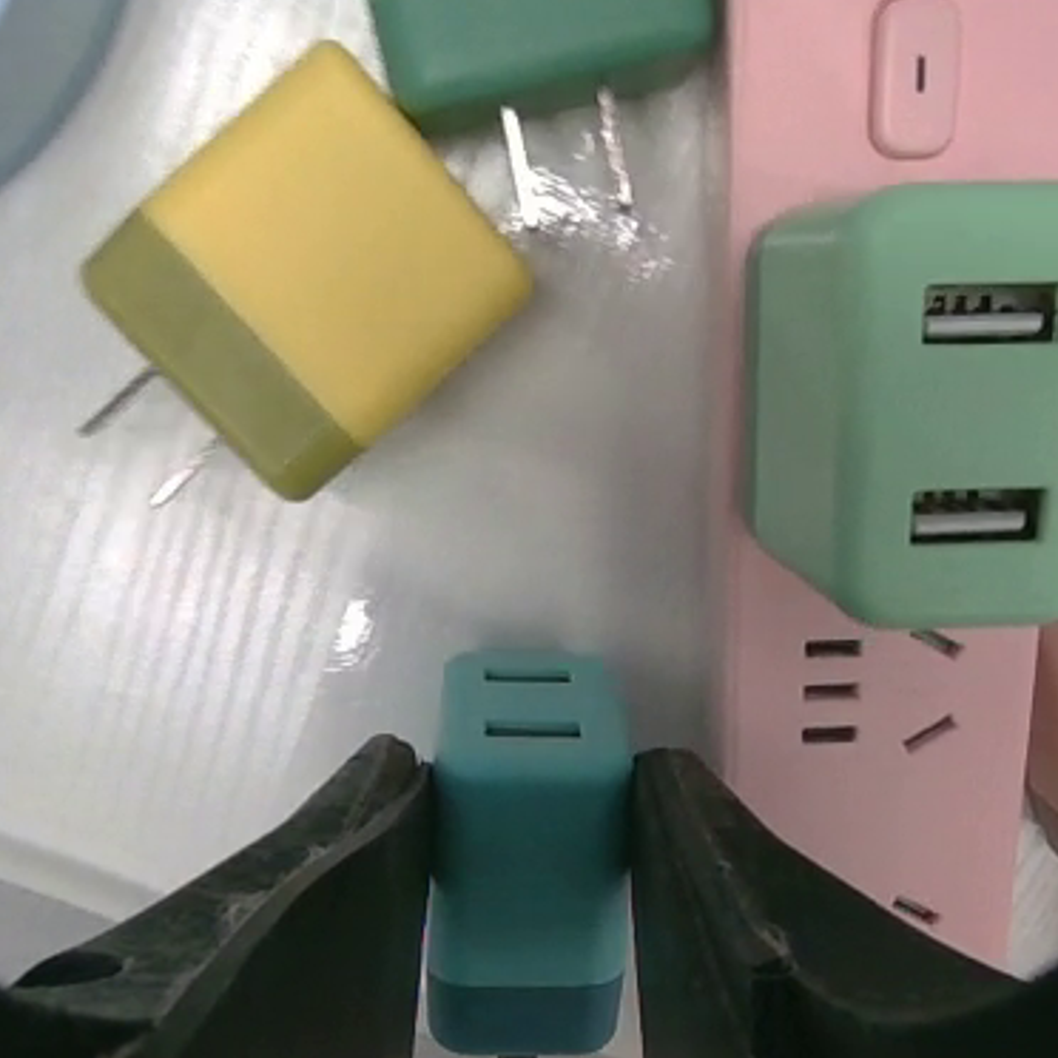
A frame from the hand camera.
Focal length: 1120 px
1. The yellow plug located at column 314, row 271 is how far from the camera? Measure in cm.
13.8
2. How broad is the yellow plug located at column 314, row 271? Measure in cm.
4.3
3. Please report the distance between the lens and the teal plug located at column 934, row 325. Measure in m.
0.097
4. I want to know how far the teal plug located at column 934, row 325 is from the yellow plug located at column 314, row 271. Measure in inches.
3.0
